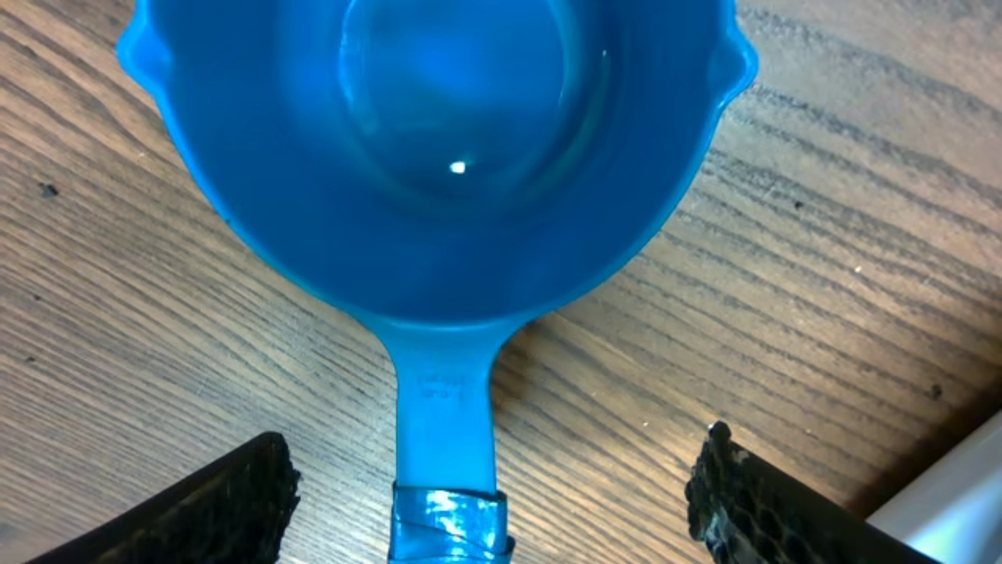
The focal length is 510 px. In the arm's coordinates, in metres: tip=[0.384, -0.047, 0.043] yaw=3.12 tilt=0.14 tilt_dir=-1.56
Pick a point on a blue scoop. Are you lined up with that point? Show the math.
Blue scoop: at (443, 148)
Spot straight below the gripper: (497, 452)
Gap right in the picture ≈ -0.015 m
Gap up in the picture ≈ 0.055 m
Picture right, in the arm's axes = (cos(yaw), sin(yaw)) = (cos(3.12), sin(3.12)) = (-1.000, 0.022)
Picture up, in the arm's axes = (-sin(yaw), cos(yaw)) = (-0.022, -1.000)
Move = gap right · picture right + gap up · picture up = -0.015 · (-1.000, 0.022) + 0.055 · (-0.022, -1.000) = (0.014, -0.055) m
Target = tip + move = (0.384, -0.047) + (0.014, -0.055) = (0.398, -0.102) m
Length of the move = √(0.014² + (-0.055)²) = 0.057 m
Lined up (within 0.02 m)? 0.057 ≥ 0.02, so no
